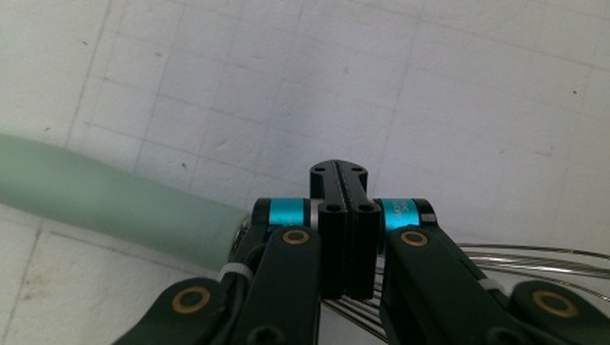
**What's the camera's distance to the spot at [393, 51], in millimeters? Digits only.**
124

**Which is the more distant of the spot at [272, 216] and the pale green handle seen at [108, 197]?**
pale green handle seen at [108, 197]

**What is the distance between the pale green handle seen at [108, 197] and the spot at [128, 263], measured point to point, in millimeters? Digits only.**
27

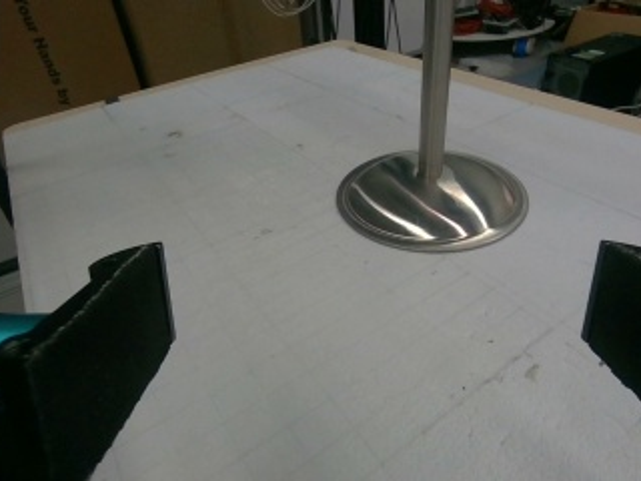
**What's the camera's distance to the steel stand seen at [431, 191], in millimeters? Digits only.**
328

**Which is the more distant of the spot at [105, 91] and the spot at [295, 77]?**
spot at [105, 91]

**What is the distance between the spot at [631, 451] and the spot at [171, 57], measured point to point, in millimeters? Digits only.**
1638

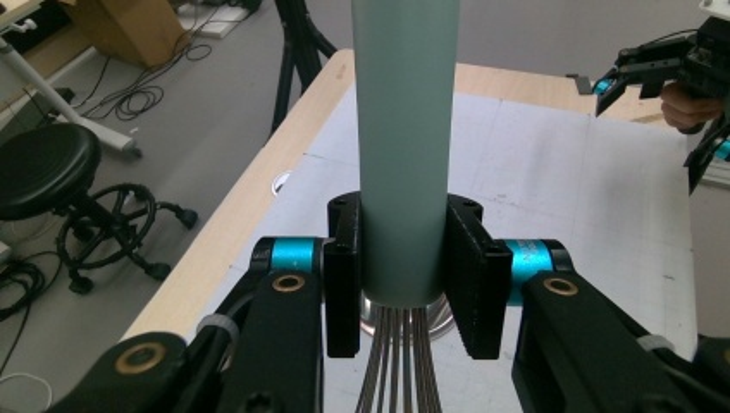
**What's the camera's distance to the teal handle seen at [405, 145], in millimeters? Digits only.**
85

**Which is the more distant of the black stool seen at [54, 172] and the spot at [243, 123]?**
spot at [243, 123]

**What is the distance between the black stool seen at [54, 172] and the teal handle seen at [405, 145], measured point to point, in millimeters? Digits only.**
1155

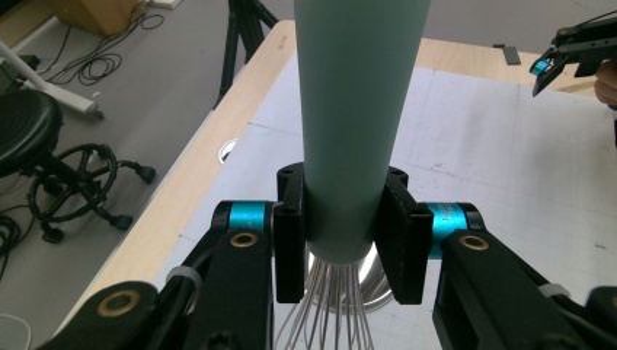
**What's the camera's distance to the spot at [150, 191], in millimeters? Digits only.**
1235

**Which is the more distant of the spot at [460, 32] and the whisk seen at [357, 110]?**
spot at [460, 32]

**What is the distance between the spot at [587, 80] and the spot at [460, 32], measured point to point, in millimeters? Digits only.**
1155

